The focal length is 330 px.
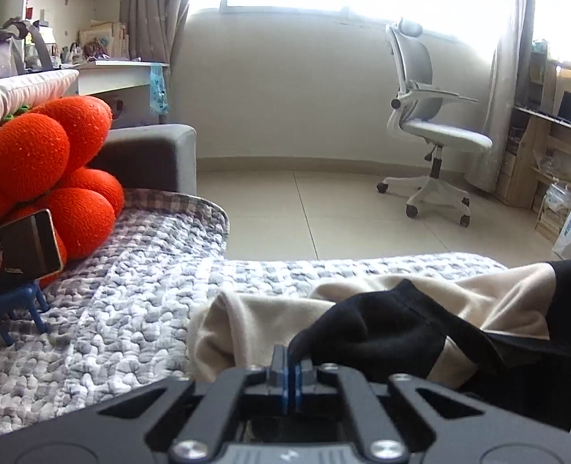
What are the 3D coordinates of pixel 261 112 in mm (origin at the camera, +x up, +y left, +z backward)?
(763, 152, -2035)

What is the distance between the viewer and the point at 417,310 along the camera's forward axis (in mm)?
183

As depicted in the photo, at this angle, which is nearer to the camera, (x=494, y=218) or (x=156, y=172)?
(x=156, y=172)

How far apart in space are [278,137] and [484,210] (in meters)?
1.383

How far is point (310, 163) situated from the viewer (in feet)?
7.223

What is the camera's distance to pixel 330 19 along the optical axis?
5.894 ft

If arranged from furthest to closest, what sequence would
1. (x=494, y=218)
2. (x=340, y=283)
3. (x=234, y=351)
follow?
(x=494, y=218) → (x=340, y=283) → (x=234, y=351)

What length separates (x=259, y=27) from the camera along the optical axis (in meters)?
1.792

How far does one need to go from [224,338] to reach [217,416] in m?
0.187

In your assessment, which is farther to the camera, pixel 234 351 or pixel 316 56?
pixel 316 56

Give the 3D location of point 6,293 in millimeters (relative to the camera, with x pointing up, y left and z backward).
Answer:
(-56, 315, -275)

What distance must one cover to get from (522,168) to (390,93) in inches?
41.40

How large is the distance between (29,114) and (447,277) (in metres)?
0.635

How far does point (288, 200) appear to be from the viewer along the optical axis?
1.733 meters

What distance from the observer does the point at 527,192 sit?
1936 millimetres

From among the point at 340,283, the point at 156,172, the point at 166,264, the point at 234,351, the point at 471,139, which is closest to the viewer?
the point at 234,351

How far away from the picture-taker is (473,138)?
142.7cm

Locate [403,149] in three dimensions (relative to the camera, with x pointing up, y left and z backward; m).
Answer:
(0.593, -0.816, -2.186)

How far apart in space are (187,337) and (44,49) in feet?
2.118

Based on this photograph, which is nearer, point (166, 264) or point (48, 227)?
point (48, 227)

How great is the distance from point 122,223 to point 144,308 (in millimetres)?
287

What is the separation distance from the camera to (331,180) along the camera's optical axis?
2050 millimetres

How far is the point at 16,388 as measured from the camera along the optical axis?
0.230 m
